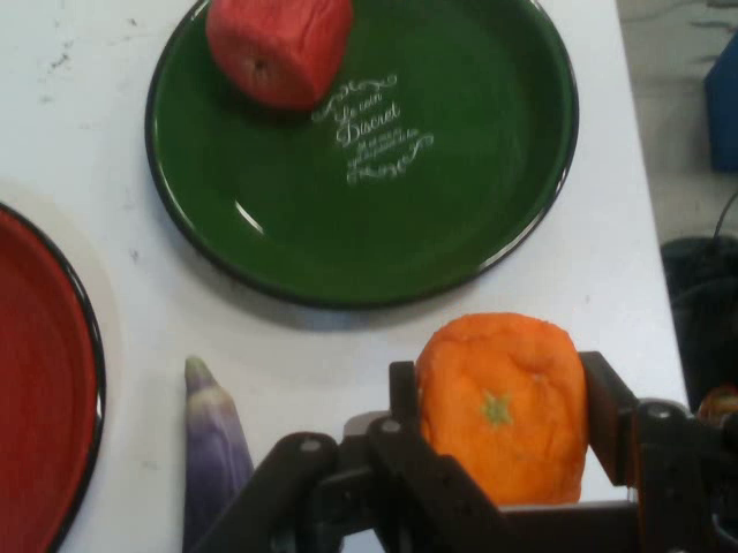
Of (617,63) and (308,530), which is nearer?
(308,530)

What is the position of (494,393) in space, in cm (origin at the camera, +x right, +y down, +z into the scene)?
(2.9, 2.8, 16.5)

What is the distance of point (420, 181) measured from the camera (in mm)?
378

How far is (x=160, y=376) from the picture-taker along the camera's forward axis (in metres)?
0.352

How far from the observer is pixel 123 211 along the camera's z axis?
38.3 cm

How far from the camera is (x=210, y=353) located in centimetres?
35.5

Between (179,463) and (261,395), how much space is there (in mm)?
50

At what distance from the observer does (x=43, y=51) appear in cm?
42.0

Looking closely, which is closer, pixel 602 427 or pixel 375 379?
pixel 602 427

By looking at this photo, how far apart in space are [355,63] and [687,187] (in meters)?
0.704

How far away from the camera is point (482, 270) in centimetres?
33.2

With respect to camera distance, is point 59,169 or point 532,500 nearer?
point 532,500

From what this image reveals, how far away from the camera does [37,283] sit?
1.150ft

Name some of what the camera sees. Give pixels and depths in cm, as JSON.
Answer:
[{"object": "orange fruit", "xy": [503, 406], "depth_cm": 16.3}]

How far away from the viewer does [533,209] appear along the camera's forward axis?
0.346 metres

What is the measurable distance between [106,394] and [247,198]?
0.406 feet

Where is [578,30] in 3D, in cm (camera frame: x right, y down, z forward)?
(12.0, -14.2, 40.7)

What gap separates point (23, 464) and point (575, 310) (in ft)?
0.916
